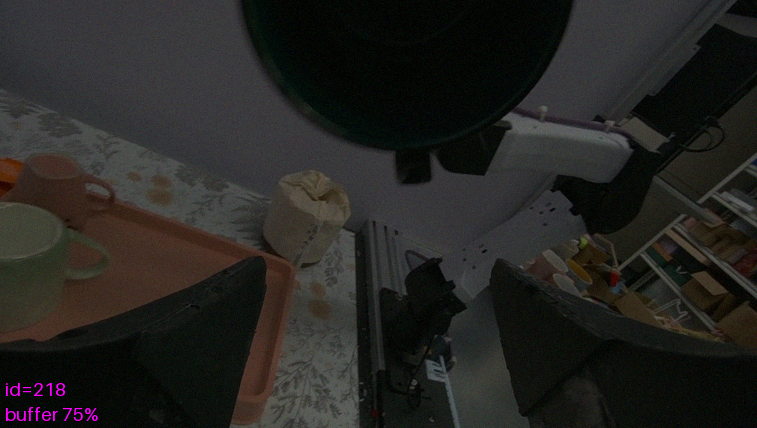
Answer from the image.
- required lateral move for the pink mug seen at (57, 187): left
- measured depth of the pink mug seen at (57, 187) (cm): 39.7
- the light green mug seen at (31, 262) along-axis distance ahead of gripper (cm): 9.5
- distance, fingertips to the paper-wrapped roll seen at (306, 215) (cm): 43.7
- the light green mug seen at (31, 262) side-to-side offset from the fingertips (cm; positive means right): -29.3
